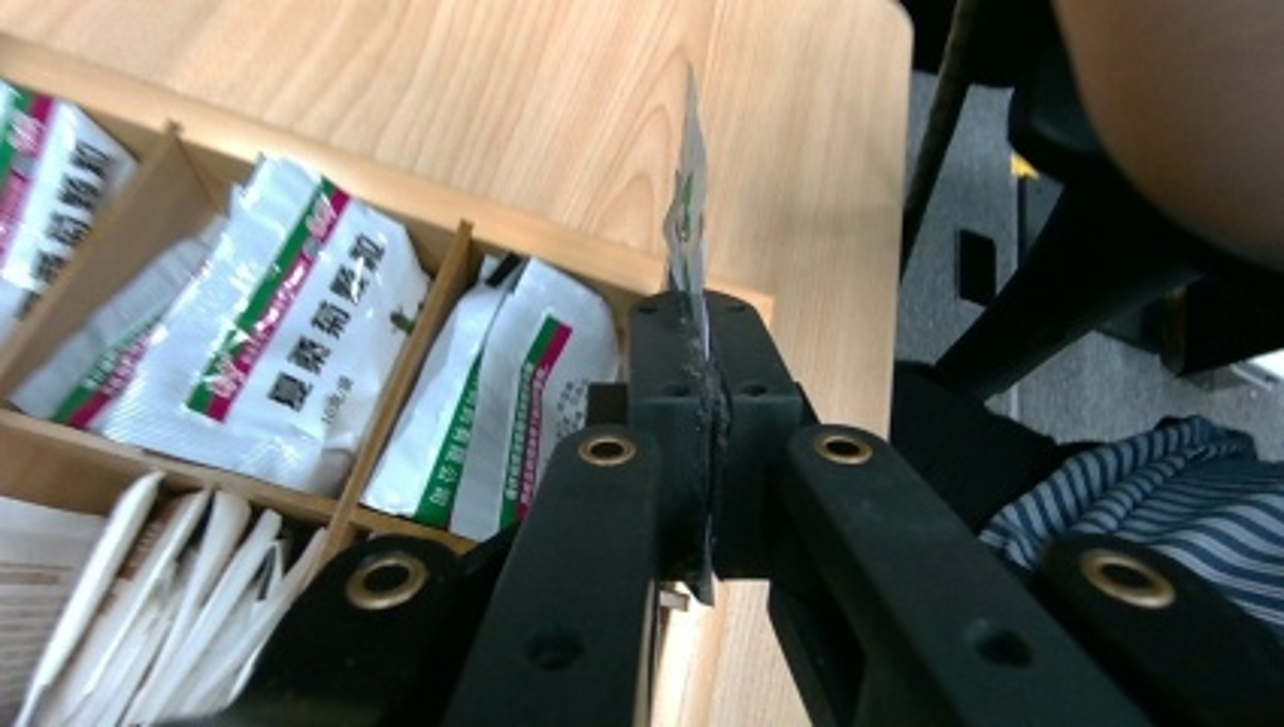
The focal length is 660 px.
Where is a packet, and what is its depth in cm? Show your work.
Location: (246, 401)
Endpoints: (210, 462), (367, 207)
Span in the image = √((367 - 210)² + (462 - 207)²) = 299 px
Real span ≈ 6.5 cm
Distance from the camera = focal length × real span / span in the image = 660 × 6.5 / 299 = 14.3 cm
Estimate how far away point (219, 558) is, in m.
0.126
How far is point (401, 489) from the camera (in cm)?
13.5
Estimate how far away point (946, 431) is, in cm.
35.1
